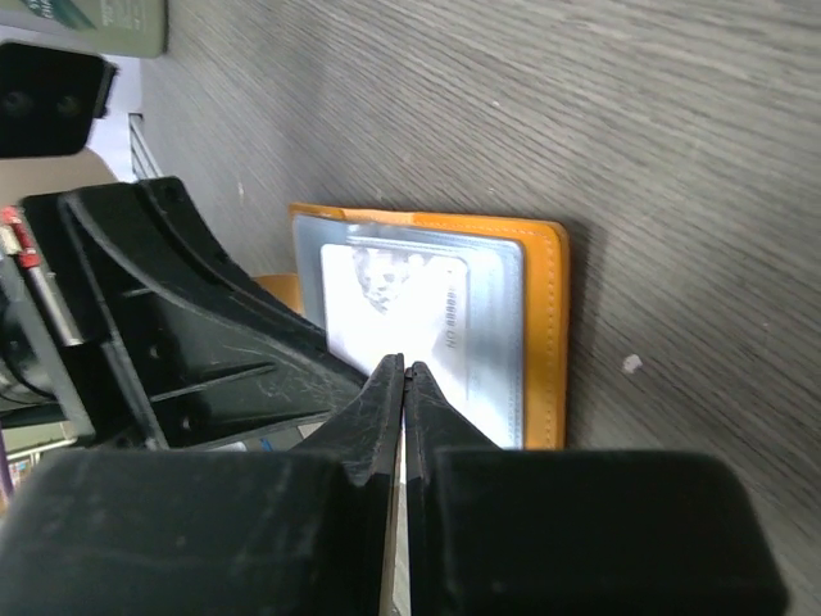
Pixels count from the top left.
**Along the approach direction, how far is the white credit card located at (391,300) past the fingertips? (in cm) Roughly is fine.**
2 cm

